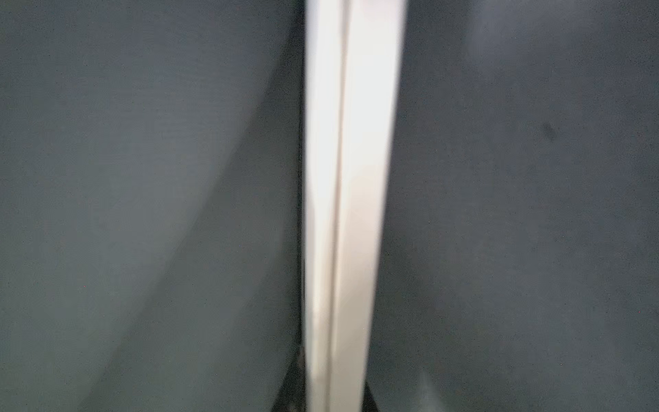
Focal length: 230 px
Q: How much distance separates the camera from the surface at <319, 394>? In centimetres, please. Answer in a sentence.
A: It's about 8.0 centimeters away.
Q: Now find how far the surface at <290, 376> is from the surface at <327, 375>. In centimetres, please. Tell me briefly.
A: Close to 1.4 centimeters.
Q: Report the depth value at the surface at <290, 376>. In centimetres, please. Answer in a sentence.
A: It's roughly 7.4 centimeters from the lens.
Q: the depth at the surface at <327, 375>? In centimetres, please. Tell me briefly.
A: Roughly 8.0 centimeters.
